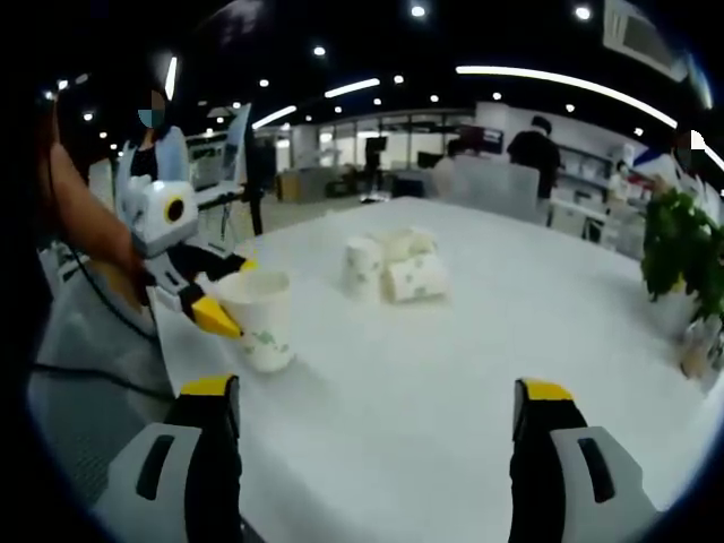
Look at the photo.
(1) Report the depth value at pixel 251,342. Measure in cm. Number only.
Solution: 18.3
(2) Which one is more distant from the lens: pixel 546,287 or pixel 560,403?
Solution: pixel 546,287
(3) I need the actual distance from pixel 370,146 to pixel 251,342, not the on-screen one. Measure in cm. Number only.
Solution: 503.7
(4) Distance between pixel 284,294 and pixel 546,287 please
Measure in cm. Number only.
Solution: 46.9
